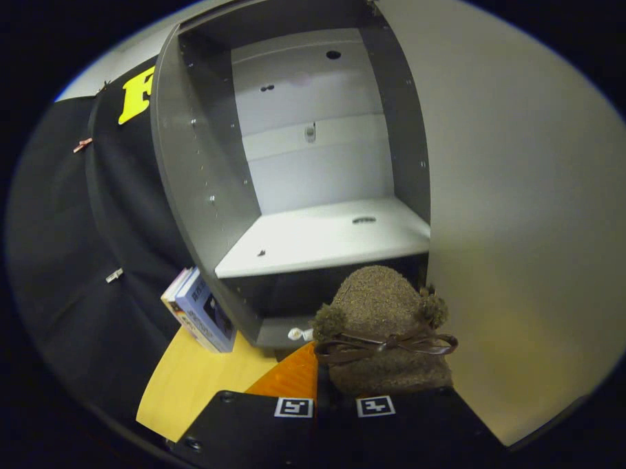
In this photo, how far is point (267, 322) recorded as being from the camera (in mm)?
431

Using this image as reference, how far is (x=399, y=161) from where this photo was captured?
43.3 cm

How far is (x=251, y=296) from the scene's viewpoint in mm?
418

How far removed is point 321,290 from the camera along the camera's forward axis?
1.651 ft

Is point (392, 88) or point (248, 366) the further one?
point (248, 366)

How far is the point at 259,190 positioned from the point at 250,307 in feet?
1.079

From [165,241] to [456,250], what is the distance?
2.796ft

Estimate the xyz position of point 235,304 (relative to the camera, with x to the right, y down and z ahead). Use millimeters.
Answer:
(-134, 132, 349)

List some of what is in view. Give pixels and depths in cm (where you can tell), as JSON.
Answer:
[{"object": "brown fuzzy shoe", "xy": [381, 333]}, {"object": "cabinet door", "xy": [529, 230]}, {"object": "grey shoe cabinet", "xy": [199, 175], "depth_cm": 31.2}]

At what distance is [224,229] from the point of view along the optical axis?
0.373 m

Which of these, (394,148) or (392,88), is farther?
(394,148)

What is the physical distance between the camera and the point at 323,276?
55.3 centimetres

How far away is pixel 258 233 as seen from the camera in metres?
0.448

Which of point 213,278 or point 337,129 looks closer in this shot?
point 213,278

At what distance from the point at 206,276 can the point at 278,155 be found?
365 mm

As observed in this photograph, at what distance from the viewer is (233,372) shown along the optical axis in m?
0.434

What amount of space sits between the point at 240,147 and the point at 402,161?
0.366m

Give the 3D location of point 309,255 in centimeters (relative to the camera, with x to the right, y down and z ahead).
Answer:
(-0.5, 3.4, 31.7)
